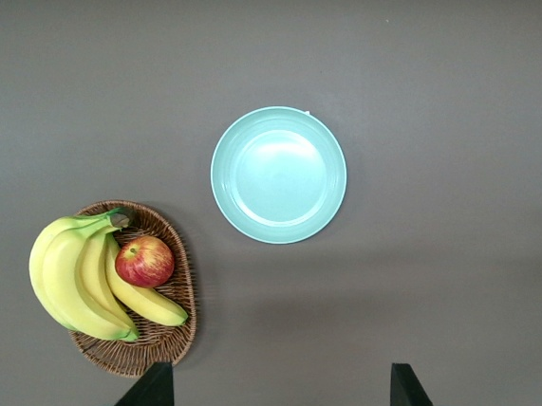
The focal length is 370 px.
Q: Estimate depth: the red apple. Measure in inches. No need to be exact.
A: 20 in
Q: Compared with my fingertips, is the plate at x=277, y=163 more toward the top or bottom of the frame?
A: Top
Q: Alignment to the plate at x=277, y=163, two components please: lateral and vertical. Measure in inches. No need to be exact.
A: Left by 1 in / up by 5 in
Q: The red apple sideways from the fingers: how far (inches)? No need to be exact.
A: Left by 9 in
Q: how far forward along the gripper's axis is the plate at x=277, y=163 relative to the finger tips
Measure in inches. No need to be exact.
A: 16 in
